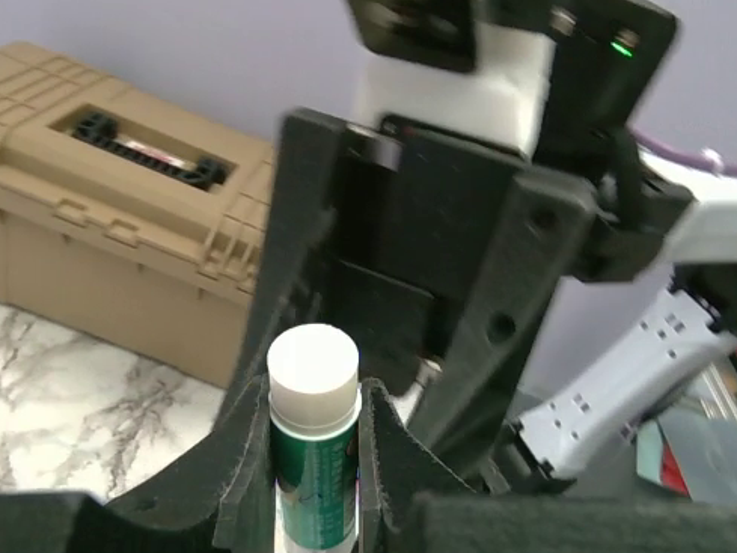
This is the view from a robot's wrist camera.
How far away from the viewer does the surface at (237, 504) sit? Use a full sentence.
From the viewpoint of this photo, the surface at (237, 504) is 7.2 centimeters away.
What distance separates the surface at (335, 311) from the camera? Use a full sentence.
The range from the camera to the surface at (335, 311) is 22.0 centimeters.
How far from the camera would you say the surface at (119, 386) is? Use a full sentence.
In camera coordinates, the surface at (119, 386) has a depth of 61.6 centimeters.
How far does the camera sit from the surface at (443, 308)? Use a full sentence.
The camera sees the surface at (443, 308) at a depth of 20.3 centimeters.
